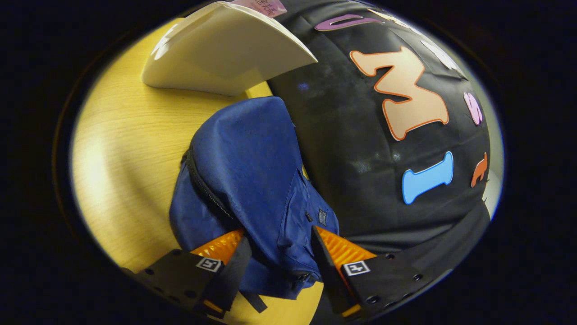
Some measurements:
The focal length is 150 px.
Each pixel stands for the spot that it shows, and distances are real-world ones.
how far apart point [403, 135] and point [313, 66]
Reply in plain English.
=> The vector from point [403, 135] to point [313, 66] has a length of 40.8cm.
Out of point [313, 66] and point [371, 199], which one is the farther away? Reply in plain English.
=> Comparing point [371, 199] and point [313, 66], the more distant object is point [371, 199].
Point [310, 81] is how far from point [390, 241]? Reply in plain English.
=> distance from point [390, 241] to point [310, 81] is roughly 83.2cm
Relative to the camera, is point [403, 135] nearer than point [390, 241]? Answer yes or no.
=> Yes
Find the distance between point [310, 81] and the camera. Reply in plain English.
=> From where the picture was taken, point [310, 81] is about 41.4cm away.
